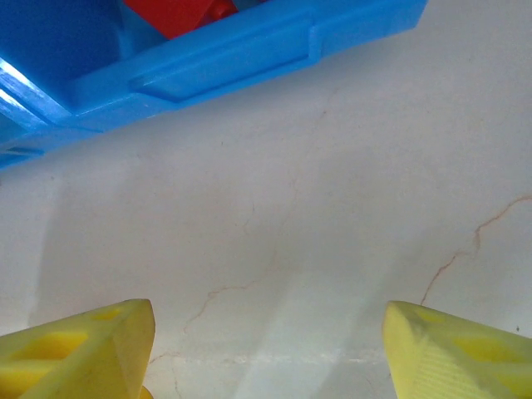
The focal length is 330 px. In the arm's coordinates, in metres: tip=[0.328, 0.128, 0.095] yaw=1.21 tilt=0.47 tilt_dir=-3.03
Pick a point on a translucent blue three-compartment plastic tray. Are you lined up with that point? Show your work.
Translucent blue three-compartment plastic tray: pixel (117, 68)
Where the gripper would land: (302, 255)
Gap right in the image ≈ -0.067 m
Gap up in the image ≈ 0.083 m
Image right, in the arm's axes = (cos(yaw), sin(yaw)) = (cos(1.21), sin(1.21)) = (0.353, 0.936)
Image up, in the arm's axes = (-sin(yaw), cos(yaw)) = (-0.936, 0.353)
Move = gap right × image right + gap up × image up = -0.067 × (0.353, 0.936) + 0.083 × (-0.936, 0.353) = (-0.101, -0.033) m
New position = tip + move = (0.328, 0.128) + (-0.101, -0.033) = (0.227, 0.095) m
Distance to move = √((-0.101)² + (-0.033)²) = 0.106 m
Lined up (within 0.02 m)? 0.106 ≥ 0.02, so no
